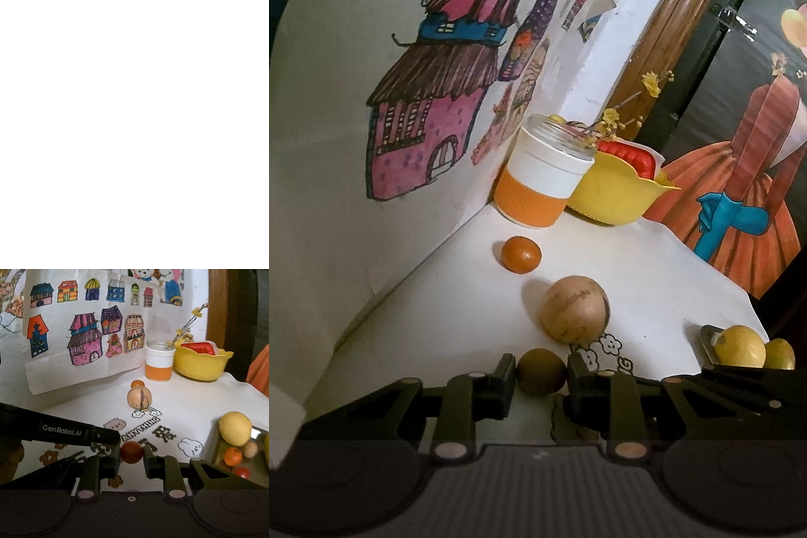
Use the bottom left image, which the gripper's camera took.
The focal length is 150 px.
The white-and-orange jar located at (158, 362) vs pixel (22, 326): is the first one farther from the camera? yes
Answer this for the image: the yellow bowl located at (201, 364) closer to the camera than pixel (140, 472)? no
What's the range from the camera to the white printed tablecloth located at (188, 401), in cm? It's 34.7 centimeters away.
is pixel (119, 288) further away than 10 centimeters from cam yes
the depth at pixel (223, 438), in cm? Around 23.4 centimeters.
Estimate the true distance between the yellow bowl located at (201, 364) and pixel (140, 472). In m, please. About 0.335 meters, straight-line.
